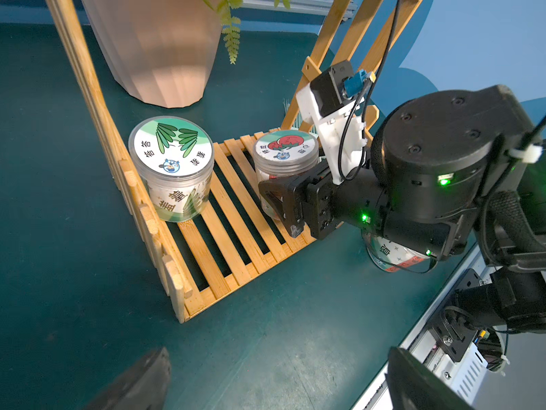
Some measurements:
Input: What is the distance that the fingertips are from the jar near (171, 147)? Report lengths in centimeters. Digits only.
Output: 21.6
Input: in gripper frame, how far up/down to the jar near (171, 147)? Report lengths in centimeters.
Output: 4.6 up
